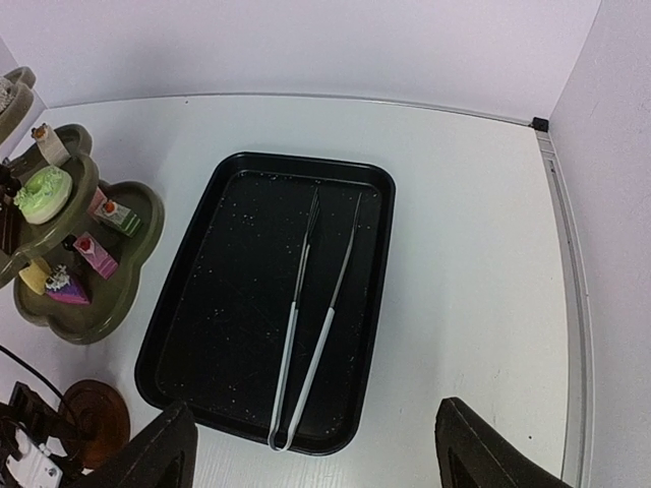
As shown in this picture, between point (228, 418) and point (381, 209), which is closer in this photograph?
point (228, 418)

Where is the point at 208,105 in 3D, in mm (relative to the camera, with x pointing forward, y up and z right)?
(570, 249, -197)

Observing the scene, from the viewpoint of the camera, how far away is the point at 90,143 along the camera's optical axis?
35.8 cm

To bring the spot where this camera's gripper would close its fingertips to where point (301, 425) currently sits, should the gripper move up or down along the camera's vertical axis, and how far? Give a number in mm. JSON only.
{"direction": "down", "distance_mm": 126}

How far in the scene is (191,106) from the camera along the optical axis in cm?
57.5

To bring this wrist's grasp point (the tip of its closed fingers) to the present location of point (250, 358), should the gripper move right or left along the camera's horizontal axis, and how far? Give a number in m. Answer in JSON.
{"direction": "left", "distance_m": 0.071}

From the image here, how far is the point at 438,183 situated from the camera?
447mm

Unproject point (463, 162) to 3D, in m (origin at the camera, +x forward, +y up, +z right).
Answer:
(0.463, 0.118, 0.208)

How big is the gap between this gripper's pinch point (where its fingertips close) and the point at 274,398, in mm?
260

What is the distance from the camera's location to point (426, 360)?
0.337 metres

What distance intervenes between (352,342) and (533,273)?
0.778 ft

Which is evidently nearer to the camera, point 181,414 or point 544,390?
point 181,414

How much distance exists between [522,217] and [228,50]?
52.8cm

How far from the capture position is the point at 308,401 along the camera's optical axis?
12.84 inches

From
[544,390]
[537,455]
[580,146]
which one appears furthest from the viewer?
[580,146]

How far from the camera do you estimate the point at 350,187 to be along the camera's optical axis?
1.481ft

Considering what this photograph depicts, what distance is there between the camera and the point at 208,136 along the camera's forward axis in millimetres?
526

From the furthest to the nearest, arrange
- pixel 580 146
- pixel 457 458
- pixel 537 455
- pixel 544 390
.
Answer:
pixel 580 146, pixel 544 390, pixel 537 455, pixel 457 458

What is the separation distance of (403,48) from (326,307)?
39.9cm

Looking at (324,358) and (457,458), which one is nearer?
(457,458)

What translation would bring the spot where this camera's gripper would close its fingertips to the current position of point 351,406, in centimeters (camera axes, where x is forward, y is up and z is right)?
(22.0, -10.4, 3.3)

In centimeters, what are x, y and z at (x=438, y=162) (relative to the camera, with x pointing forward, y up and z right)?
(46.5, 11.7, 17.0)

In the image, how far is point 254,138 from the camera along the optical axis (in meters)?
0.513

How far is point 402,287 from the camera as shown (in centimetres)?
38.0

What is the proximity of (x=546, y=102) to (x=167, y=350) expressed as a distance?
0.681m

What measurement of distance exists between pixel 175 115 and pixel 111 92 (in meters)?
0.231

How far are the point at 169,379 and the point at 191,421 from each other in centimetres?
29.9
